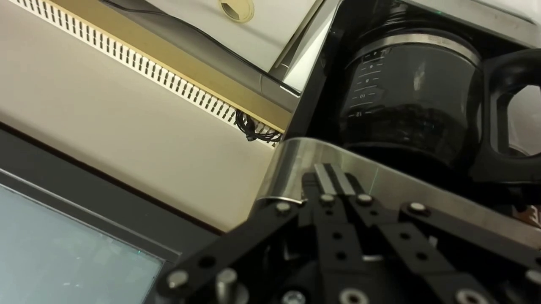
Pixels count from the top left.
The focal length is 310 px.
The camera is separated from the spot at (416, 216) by 11.7 cm.
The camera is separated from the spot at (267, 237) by 10.4 cm.
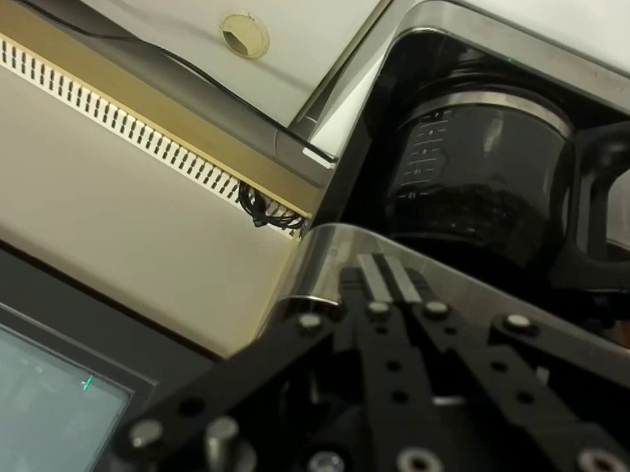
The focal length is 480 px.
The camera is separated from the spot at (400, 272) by 15.8 cm.
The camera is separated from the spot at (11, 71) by 59.5 cm.
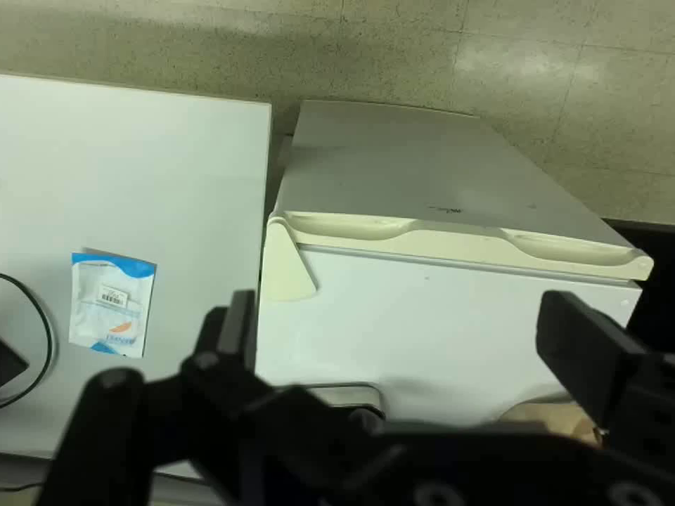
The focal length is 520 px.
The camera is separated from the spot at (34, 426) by 99.6 cm.
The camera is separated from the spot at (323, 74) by 136.1 cm.
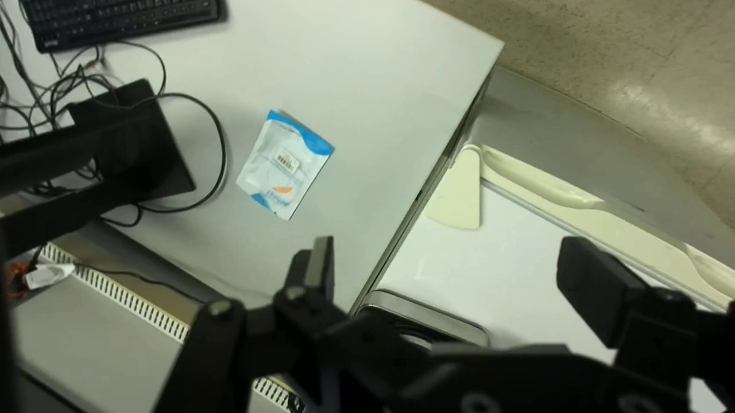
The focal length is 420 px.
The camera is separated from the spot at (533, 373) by 9.1 cm.
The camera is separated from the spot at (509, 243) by 56.0 cm.
